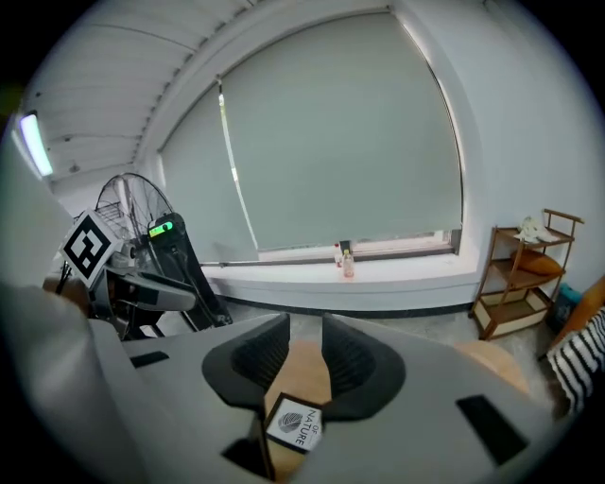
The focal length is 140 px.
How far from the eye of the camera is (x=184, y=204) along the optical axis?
75.32 inches

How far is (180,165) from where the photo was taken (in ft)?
5.512

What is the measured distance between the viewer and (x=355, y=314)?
1.237 meters

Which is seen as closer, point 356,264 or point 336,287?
point 336,287

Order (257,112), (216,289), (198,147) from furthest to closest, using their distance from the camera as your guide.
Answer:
(216,289), (198,147), (257,112)

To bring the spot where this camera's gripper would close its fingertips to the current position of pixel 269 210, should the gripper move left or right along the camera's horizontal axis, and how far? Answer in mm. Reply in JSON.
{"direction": "left", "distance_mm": 334}

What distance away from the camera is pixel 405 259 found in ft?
3.920

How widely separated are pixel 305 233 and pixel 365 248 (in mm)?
631

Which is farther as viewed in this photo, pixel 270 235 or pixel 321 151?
pixel 270 235

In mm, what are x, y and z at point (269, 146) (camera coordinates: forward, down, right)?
(1147, -867, -315)

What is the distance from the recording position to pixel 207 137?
1331 millimetres

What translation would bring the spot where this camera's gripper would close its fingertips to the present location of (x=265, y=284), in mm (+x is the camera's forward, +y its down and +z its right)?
(1294, 382, -393)

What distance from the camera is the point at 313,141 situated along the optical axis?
1025 millimetres

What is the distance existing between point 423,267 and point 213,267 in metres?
2.700

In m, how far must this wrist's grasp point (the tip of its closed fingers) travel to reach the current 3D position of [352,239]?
1.177

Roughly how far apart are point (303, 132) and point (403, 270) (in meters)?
1.408

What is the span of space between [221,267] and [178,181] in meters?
1.634

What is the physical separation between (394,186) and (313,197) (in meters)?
0.657

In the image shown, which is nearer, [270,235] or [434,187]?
[434,187]

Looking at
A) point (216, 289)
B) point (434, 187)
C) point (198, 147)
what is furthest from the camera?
point (216, 289)

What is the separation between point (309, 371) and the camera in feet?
1.491

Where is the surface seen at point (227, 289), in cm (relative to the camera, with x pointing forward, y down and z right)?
(171.1, 63.9, -101.8)

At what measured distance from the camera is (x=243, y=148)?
1.235 metres

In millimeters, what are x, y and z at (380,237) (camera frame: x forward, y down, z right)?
(1117, -30, 634)

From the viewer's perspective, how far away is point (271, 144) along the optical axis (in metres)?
1.137

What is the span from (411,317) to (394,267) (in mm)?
490

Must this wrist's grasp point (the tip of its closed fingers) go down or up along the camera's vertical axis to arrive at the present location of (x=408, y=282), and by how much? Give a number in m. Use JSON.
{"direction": "down", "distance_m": 0.255}
